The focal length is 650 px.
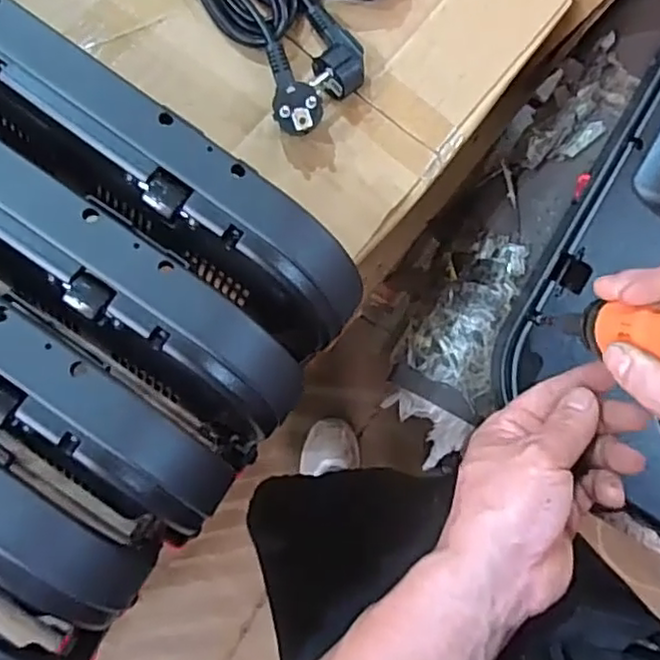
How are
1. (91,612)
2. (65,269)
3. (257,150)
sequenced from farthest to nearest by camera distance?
(257,150), (91,612), (65,269)

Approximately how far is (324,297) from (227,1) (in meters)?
0.247

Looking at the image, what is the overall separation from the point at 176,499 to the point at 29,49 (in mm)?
263

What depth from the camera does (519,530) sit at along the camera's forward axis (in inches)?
15.09

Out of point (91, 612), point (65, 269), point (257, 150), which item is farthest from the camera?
point (257, 150)

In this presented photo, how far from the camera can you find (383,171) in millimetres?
466

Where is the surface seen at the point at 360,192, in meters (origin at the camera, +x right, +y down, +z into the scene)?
(0.022, -0.102, 0.458)

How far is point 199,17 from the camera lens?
45.6cm

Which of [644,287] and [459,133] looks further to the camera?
[459,133]

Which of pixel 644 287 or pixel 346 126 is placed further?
pixel 346 126

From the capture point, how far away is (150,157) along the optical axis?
0.348 m

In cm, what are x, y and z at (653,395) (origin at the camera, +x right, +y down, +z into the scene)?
(16.3, 2.9, 34.2)

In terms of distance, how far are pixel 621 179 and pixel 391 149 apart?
0.606ft

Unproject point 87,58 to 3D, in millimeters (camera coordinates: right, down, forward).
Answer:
(-139, -156, 349)

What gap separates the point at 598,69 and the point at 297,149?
0.951 ft

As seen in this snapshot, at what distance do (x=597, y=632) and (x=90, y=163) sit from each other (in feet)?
1.324

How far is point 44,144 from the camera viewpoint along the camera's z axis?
14.30 inches

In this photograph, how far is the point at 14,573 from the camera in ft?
1.167

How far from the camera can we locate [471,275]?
0.551 meters

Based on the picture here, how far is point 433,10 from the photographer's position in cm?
46.5

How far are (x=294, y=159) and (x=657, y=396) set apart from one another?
275 mm

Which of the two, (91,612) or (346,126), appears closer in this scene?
(91,612)

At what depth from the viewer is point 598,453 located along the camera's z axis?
44.4 cm
